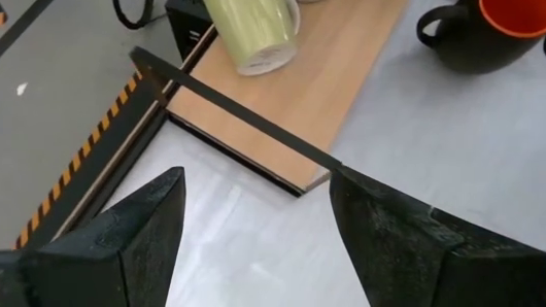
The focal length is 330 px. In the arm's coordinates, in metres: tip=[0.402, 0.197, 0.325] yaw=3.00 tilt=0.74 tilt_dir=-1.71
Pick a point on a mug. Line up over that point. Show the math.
Mug: pixel (485, 30)
Going straight down, the gripper lands at: (238, 241)
Offset right in the image ≈ 0.290 m
Offset up in the image ≈ 0.226 m
Image right, in the arm's axes = (cos(yaw), sin(yaw)) = (cos(3.00), sin(3.00)) = (-0.990, 0.141)
Image up, in the arm's axes = (-sin(yaw), cos(yaw)) = (-0.141, -0.990)
Move = offset right × image right + offset up × image up = 0.290 × (-0.990, 0.141) + 0.226 × (-0.141, -0.990) = (-0.319, -0.183) m
Goal = tip + move = (0.402, 0.197) + (-0.319, -0.183) = (0.083, 0.014) m
Distance to move = √((-0.319)² + (-0.183)²) = 0.368 m
Lined up to begin with (within 0.02 m)? 0.368 ≥ 0.02, so no
